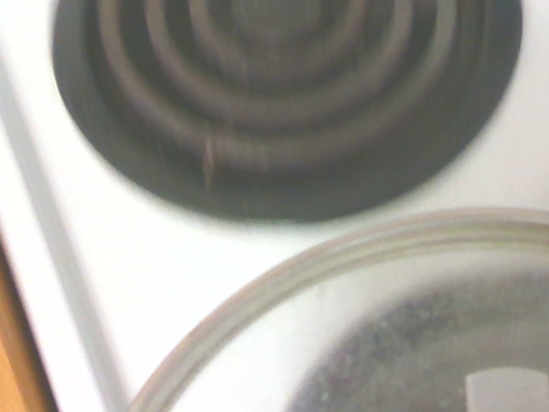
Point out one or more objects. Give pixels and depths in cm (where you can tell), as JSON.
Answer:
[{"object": "lid", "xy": [435, 392]}, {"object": "coil burner", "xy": [281, 35], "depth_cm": 35.4}]

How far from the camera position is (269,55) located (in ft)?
1.16

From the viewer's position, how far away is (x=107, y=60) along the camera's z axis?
36.2 cm

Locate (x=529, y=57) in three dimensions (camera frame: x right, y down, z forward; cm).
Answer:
(9.9, -5.7, 35.5)

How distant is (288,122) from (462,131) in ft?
0.21

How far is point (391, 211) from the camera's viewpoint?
34.4 centimetres

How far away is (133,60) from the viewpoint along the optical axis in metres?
0.36

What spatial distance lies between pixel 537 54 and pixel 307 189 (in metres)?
0.10

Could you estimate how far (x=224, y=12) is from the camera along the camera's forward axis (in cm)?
36.0

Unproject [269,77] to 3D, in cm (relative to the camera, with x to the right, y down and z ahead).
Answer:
(-0.2, -4.9, 34.9)

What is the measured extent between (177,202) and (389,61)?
95mm

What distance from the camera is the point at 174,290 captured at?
34.1cm

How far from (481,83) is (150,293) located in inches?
5.79

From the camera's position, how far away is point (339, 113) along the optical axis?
0.34 m

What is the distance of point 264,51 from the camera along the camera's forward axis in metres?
0.35
